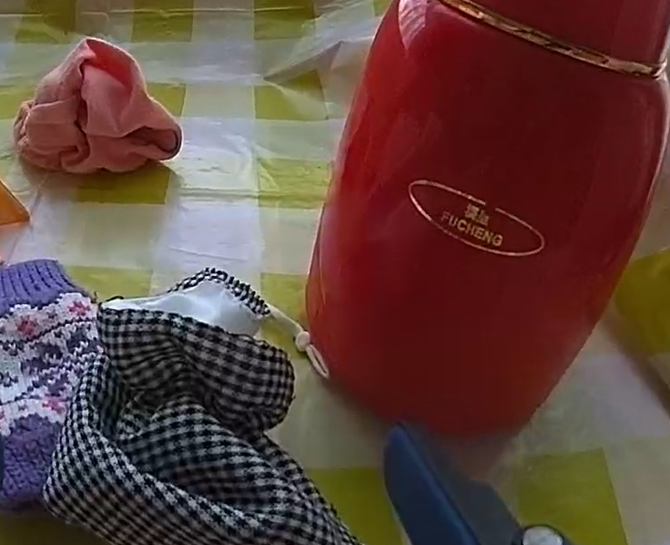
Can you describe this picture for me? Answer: A red flask stands on a checked tablecloth beside a crumpled pink cloth, a black-and-white checked pouch and a purple patterned knitted item.
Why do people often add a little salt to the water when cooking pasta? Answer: It seasons the pasta as it cooks.
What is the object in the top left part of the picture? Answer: A crumpled pink cloth
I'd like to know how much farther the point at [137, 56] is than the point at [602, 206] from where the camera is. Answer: roughly 27.7cm
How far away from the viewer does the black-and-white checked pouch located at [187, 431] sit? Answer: roughly 14.9cm
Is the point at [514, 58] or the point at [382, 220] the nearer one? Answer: the point at [514, 58]
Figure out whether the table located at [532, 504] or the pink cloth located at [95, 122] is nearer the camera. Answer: the table
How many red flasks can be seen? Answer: Just one
